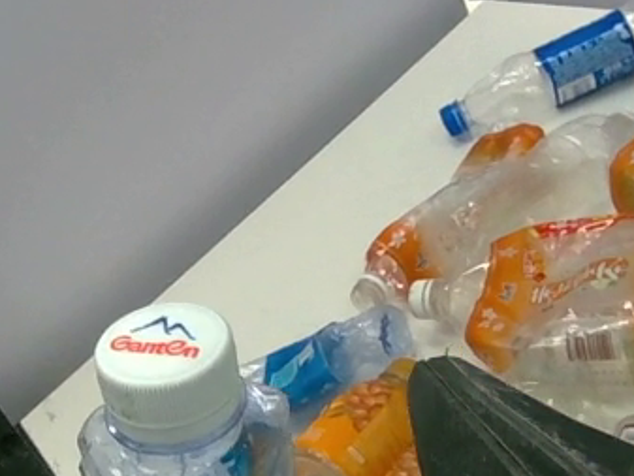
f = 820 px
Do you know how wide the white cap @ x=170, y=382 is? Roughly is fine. 30 millimeters
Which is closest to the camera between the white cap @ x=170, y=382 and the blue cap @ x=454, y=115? the white cap
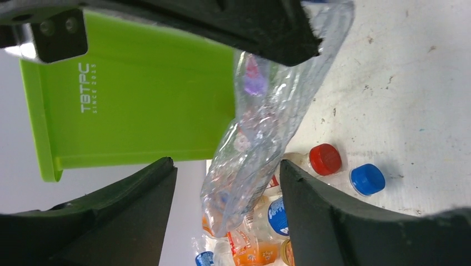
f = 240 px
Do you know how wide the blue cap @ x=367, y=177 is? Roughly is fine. 33 millimeters
